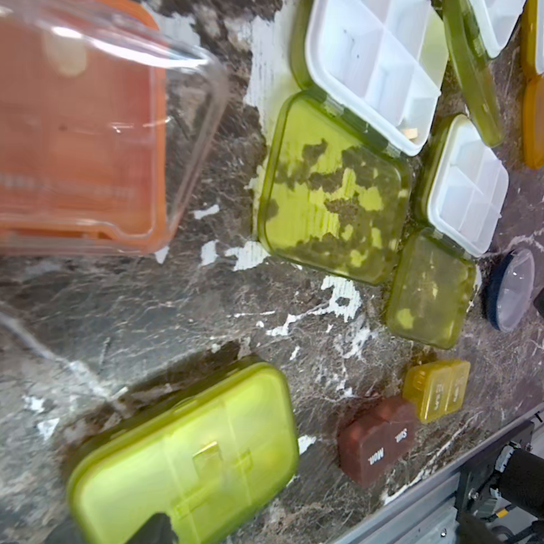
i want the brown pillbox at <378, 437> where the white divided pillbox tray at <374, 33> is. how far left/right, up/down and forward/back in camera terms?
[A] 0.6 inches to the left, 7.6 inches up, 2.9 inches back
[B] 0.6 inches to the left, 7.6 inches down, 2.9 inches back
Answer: [A]
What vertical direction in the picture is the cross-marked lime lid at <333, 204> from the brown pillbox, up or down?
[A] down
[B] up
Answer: [B]
